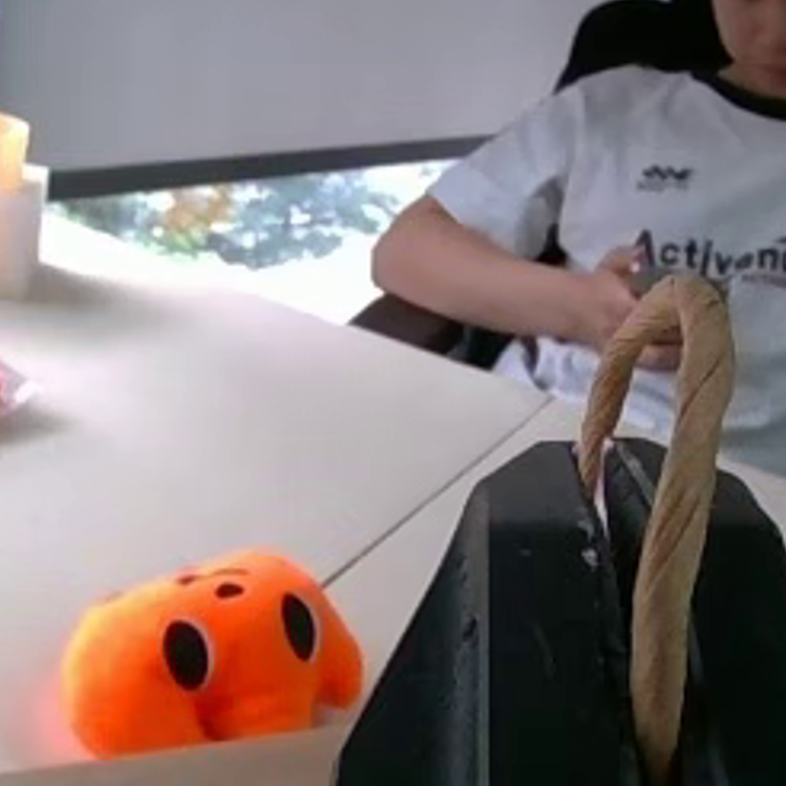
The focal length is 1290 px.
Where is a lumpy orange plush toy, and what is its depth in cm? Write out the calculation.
Position in the image: (225, 650)
Edges: (64, 672), (345, 629)
Apparent span = sqrt((345 - 64)**2 + (672 - 629)**2) = 284 px
True span ~ 8.5 cm
Depth = focal length * true span / apparent span = 1290 * 8.5 / 284 = 38.6 cm
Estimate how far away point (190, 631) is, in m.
0.370
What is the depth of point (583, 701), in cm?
6.3
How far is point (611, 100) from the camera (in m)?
1.115
